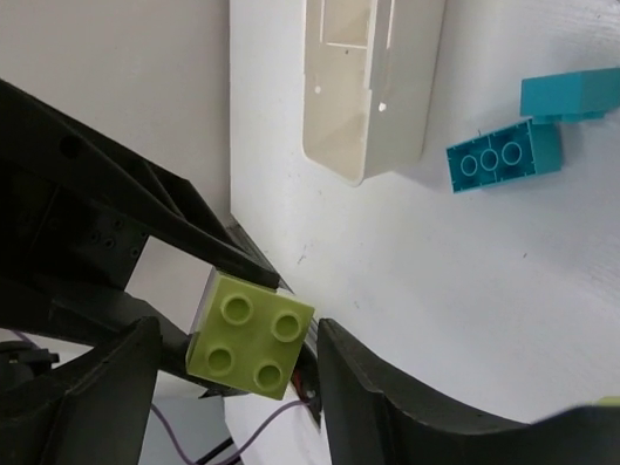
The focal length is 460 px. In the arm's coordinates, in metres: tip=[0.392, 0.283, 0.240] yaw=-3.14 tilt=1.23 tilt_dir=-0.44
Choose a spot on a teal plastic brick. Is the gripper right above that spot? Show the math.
Teal plastic brick: at (524, 149)
Spot straight below the gripper: (237, 325)
Offset right in the picture ≈ -0.068 m, ignoring height (the point only appears right of the landing spot because of the viewpoint)
Offset up in the picture ≈ 0.030 m
Picture right, in the arm's axes = (cos(yaw), sin(yaw)) = (cos(-3.14), sin(-3.14)) = (-1.000, -0.002)
Picture up, in the arm's axes = (-sin(yaw), cos(yaw)) = (0.002, -1.000)
Move = offset right × picture right + offset up × picture up = -0.068 × (-1.000, -0.002) + 0.030 × (0.002, -1.000) = (0.068, -0.030) m
Goal = tip + move = (0.392, 0.283) + (0.068, -0.030) = (0.460, 0.253) m
Distance to move = √(0.068² + (-0.030)²) = 0.074 m
Lined up (within 0.02 m)? 0.074 ≥ 0.02, so no
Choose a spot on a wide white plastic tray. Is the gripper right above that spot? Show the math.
Wide white plastic tray: at (370, 38)
Spot straight below the gripper: (237, 325)
Offset right in the picture ≈ -0.162 m, ignoring height (the point only appears right of the landing spot because of the viewpoint)
Offset up in the picture ≈ 0.086 m
Picture right, in the arm's axes = (cos(yaw), sin(yaw)) = (cos(-3.14), sin(-3.14)) = (-1.000, -0.002)
Picture up, in the arm's axes = (-sin(yaw), cos(yaw)) = (0.002, -1.000)
Move = offset right × picture right + offset up × picture up = -0.162 × (-1.000, -0.002) + 0.086 × (0.002, -1.000) = (0.162, -0.086) m
Goal = tip + move = (0.392, 0.283) + (0.162, -0.086) = (0.554, 0.197) m
Distance to move = √(0.162² + (-0.086)²) = 0.183 m
Lined up (within 0.02 m)? 0.183 ≥ 0.02, so no
